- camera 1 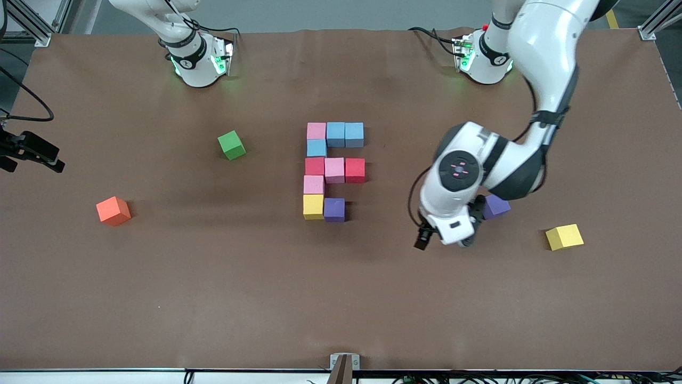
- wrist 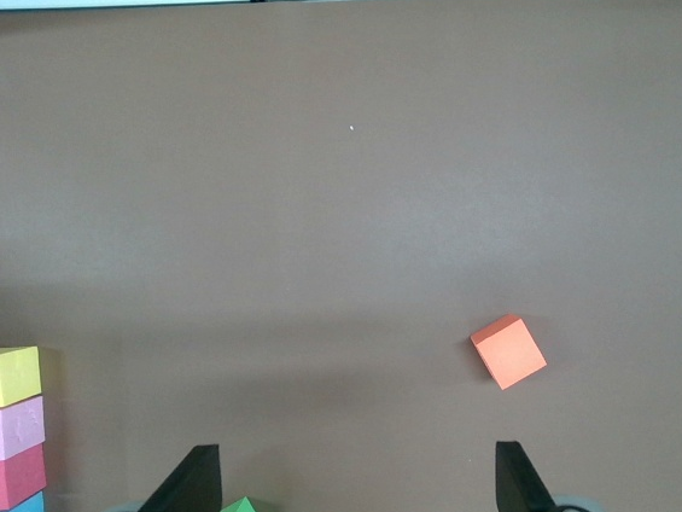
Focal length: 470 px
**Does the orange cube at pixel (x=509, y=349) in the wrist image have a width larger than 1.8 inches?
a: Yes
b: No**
a

